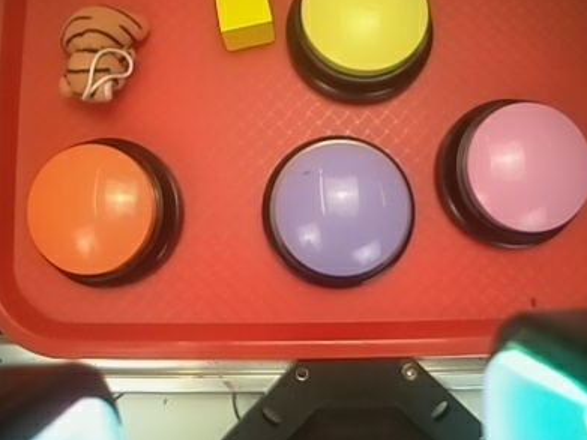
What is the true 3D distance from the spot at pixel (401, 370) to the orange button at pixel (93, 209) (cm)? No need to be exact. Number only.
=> 18
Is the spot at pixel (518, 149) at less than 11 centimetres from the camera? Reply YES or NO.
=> NO
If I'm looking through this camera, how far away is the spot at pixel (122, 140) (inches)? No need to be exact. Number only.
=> 11
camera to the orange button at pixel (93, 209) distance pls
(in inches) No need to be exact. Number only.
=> 10
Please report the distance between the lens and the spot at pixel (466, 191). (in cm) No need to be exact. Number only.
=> 27
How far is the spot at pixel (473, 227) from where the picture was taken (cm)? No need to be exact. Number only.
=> 28
